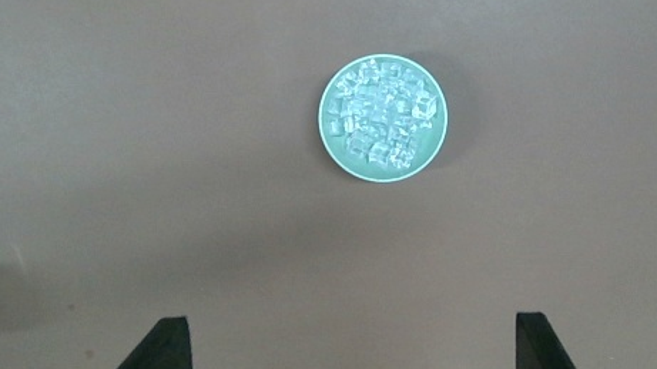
the green bowl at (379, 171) L-R distance from jaws ... 3 millimetres to the right
gripper advance to level with the green bowl ... 431 millimetres
